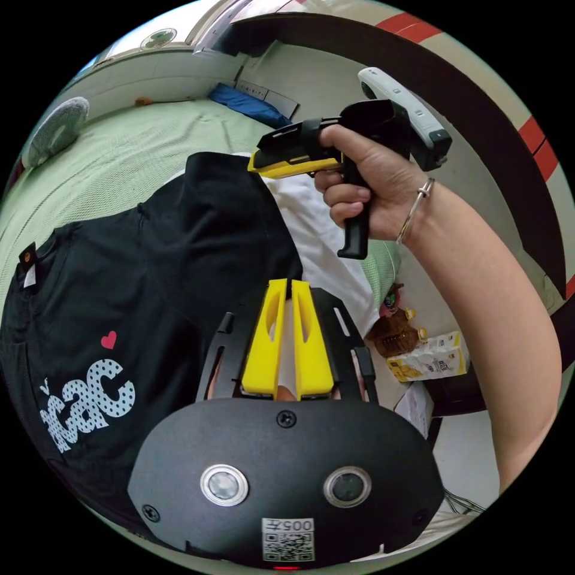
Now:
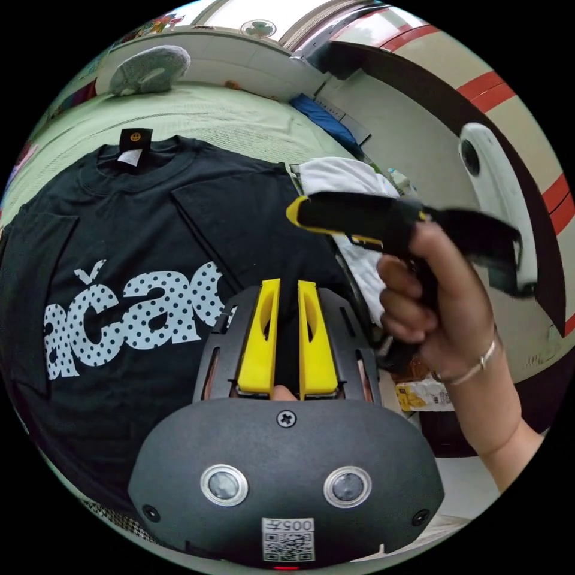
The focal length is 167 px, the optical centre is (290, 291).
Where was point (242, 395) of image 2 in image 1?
on the gripper
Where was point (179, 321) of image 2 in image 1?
[93, 392]
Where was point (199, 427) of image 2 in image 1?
on the gripper
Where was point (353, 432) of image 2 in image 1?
on the gripper
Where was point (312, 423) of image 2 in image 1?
on the gripper
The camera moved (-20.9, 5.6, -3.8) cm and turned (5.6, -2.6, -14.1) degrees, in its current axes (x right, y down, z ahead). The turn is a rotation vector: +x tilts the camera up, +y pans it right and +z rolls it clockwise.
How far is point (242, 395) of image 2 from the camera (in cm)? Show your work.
Same point in image 1: it moves with the camera, so can't triangulate
Estimated depth ≈ 6.1 cm
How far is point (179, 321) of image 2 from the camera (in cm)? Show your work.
Same point in image 1: (93, 392)
Lens distortion: too large to triangulate
Estimated depth ≈ 14.7 cm
